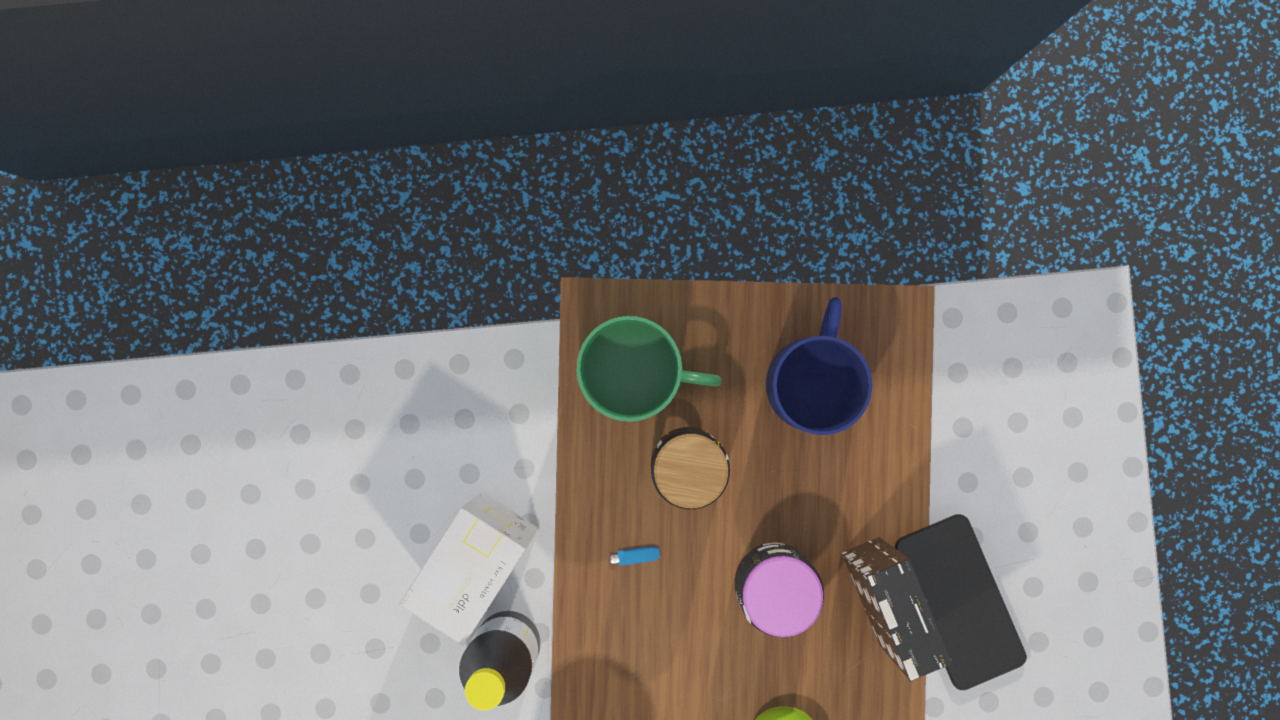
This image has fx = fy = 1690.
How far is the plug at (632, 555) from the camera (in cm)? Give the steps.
Actual size ≈ 4.4 cm
Opposite edges: (611, 559), (658, 552)
Apparent size = √((658 − 611)² + (559 − 552)²) = 48 px
Distance = focal length × actual size / apparent size = 1690 × 4.4 / 48 = 154.9 cm
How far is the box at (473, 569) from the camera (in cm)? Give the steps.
Actual size ≈ 6.1 cm
Opposite edges: (437, 546), (500, 586)
Apparent size = √((500 − 437)² + (586 − 546)²) = 75 px
Distance = focal length × actual size / apparent size = 1690 × 6.1 / 75 = 137.5 cm
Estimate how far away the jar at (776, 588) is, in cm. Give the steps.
Actual size ≈ 8.4 cm
Opposite edges: (744, 556), (811, 623)
Apparent size = √((811 − 744)² + (623 − 556)²) = 95 px
Distance = focal length × actual size / apparent size = 1690 × 8.4 / 95 = 149.4 cm
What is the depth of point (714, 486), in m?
1.43
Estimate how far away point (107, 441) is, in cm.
155.0
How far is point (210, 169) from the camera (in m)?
2.17
